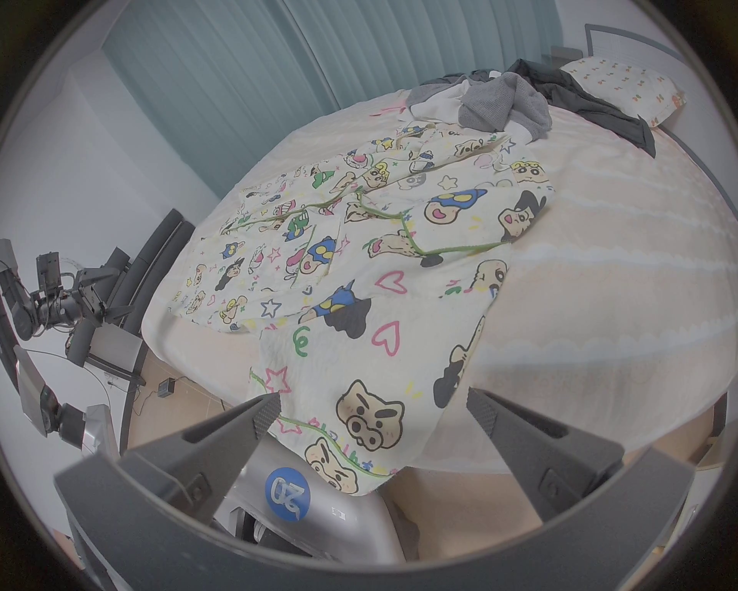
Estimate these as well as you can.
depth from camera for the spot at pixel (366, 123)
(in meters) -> 0.481
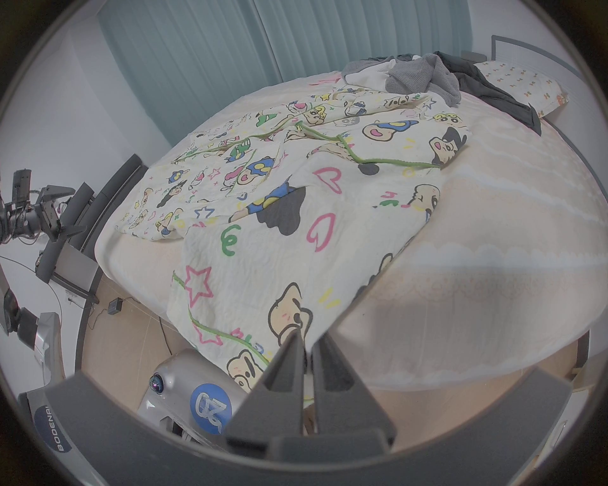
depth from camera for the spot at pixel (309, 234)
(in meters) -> 0.095
